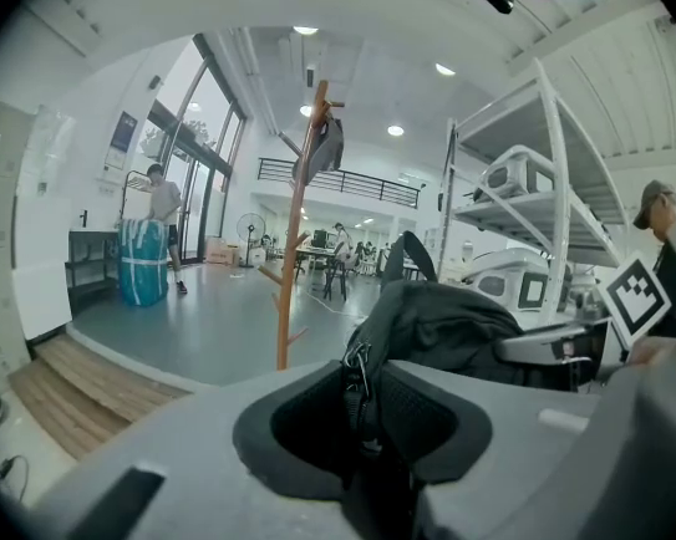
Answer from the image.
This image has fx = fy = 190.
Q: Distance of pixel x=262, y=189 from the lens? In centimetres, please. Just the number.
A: 566
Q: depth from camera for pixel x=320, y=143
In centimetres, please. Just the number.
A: 51
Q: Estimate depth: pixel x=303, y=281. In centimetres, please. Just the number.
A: 398
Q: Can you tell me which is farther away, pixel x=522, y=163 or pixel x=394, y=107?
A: pixel x=394, y=107
